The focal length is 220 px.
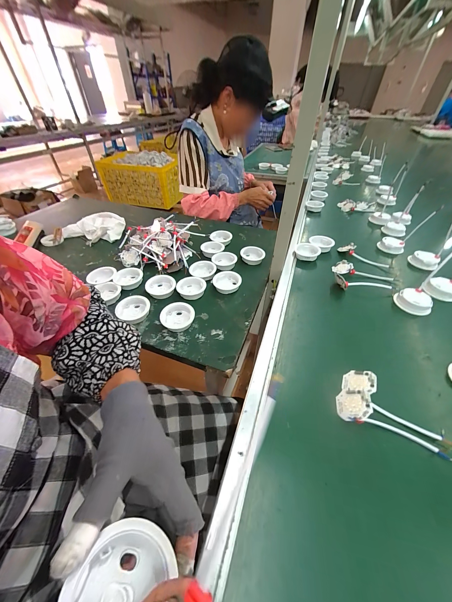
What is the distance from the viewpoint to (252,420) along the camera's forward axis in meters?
0.326

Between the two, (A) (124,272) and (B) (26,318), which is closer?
(B) (26,318)

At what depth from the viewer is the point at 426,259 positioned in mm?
641

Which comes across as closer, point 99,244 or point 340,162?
point 99,244

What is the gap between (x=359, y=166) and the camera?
1869mm

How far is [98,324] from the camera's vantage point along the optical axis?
31.4cm

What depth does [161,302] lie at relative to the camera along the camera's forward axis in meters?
0.550

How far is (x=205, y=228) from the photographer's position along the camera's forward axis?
0.840 metres

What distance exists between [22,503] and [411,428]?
48.9 cm

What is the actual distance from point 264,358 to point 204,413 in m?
0.224

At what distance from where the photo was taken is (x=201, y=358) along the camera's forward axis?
1.411ft

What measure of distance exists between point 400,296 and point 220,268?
1.486ft

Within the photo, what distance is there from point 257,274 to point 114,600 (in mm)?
592

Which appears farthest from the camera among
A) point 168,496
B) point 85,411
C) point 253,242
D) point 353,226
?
point 353,226

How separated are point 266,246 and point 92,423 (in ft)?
2.212

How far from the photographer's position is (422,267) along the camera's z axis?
641 millimetres

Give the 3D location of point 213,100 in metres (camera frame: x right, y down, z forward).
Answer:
(-0.051, -0.818, 0.897)

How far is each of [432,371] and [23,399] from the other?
59.9 cm

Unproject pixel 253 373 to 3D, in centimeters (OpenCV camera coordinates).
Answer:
(4.7, 12.3, 37.1)

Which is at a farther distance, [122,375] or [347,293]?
[347,293]

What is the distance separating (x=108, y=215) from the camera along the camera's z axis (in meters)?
0.818

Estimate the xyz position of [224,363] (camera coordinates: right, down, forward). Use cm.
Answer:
(-0.3, 12.1, 42.3)

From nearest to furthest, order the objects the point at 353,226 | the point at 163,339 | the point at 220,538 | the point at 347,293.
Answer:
the point at 220,538
the point at 163,339
the point at 347,293
the point at 353,226
